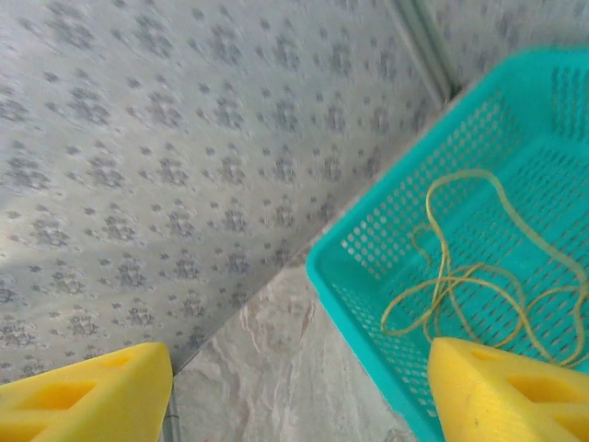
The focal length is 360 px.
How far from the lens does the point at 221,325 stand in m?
0.69

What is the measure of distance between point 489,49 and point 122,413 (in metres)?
0.58

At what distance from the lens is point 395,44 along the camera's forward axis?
1.820 feet

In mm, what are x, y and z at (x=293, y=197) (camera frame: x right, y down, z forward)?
(-5, -41, 615)

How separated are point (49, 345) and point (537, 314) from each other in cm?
67.2

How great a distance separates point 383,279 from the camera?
45.2 centimetres

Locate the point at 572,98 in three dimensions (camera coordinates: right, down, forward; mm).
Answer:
(288, -127, 369)

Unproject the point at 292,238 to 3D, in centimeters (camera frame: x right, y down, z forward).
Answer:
(-0.6, 3.0, 65.6)

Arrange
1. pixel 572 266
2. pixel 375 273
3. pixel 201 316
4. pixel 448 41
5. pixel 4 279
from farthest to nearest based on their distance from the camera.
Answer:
pixel 201 316 > pixel 448 41 > pixel 4 279 > pixel 375 273 > pixel 572 266

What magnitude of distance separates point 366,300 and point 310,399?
0.14 metres

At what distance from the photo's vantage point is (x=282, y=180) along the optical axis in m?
0.59

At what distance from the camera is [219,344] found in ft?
1.94

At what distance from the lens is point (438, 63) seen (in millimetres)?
574

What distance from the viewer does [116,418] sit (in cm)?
6.8

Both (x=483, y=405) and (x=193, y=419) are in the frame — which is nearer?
(x=483, y=405)

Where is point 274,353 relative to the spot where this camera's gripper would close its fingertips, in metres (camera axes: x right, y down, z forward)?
(-0.031, 0.152, 0.418)

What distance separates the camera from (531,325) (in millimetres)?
333

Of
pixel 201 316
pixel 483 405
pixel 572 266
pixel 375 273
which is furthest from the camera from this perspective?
pixel 201 316

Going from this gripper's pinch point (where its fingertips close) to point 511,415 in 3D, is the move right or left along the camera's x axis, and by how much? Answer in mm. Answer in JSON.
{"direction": "right", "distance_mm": 35}

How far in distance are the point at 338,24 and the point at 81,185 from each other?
41.8 centimetres

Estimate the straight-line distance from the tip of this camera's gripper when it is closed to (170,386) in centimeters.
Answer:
3.6

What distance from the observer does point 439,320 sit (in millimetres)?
390

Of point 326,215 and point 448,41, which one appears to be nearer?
point 448,41

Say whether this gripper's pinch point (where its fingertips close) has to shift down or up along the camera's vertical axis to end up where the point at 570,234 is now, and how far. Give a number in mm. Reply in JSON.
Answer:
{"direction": "up", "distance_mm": 23}

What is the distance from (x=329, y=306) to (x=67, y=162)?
0.38 metres

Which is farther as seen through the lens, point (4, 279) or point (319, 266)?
point (4, 279)

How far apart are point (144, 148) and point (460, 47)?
0.48m
